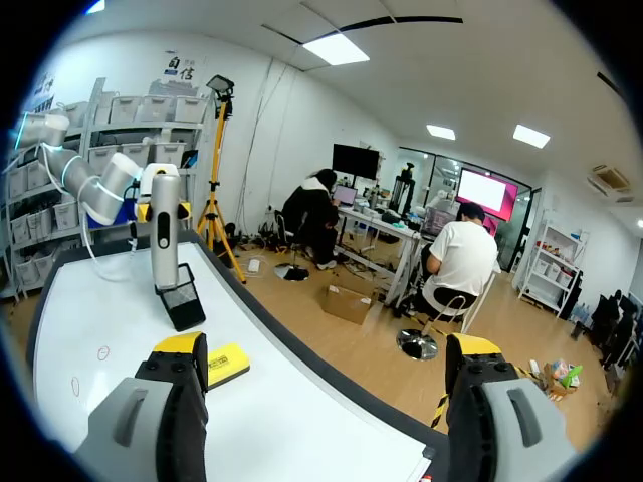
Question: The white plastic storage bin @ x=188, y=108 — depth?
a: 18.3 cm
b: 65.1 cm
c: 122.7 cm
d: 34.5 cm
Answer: c

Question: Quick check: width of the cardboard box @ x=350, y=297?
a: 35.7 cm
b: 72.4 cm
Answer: a

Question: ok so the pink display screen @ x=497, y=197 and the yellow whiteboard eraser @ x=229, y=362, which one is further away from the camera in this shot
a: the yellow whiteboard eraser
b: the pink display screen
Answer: b

